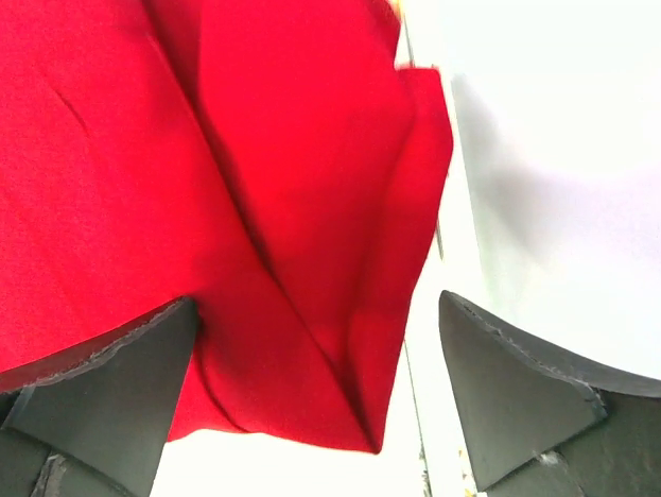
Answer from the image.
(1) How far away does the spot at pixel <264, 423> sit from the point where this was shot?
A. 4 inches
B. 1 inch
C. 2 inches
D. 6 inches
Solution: D.
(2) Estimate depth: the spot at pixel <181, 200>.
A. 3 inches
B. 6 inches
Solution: B.
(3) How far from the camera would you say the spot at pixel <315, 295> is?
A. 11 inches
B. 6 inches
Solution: B.
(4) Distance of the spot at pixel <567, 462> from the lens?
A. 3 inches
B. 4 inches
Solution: A.
